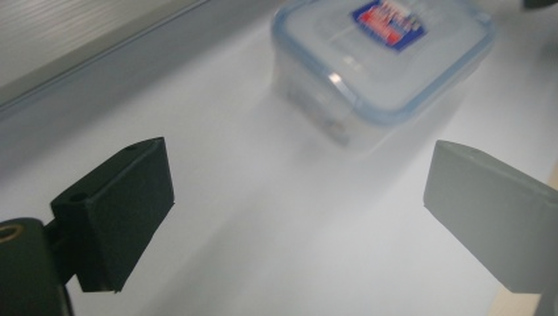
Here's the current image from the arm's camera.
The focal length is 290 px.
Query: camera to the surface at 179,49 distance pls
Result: 20.1 centimetres
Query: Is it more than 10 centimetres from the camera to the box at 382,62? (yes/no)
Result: Yes
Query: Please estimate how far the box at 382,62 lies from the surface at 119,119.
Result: 15.3 centimetres
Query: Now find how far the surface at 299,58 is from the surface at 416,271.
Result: 12.7 centimetres
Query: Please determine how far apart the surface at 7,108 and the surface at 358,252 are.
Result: 21.5 centimetres
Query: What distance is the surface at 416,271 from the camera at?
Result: 15.1 centimetres
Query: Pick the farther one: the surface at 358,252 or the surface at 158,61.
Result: The surface at 158,61
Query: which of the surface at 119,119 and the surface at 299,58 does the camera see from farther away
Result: The surface at 119,119
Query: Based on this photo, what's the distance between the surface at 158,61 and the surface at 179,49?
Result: 1.8 centimetres
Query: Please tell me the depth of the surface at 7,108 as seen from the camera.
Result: 16.4 centimetres
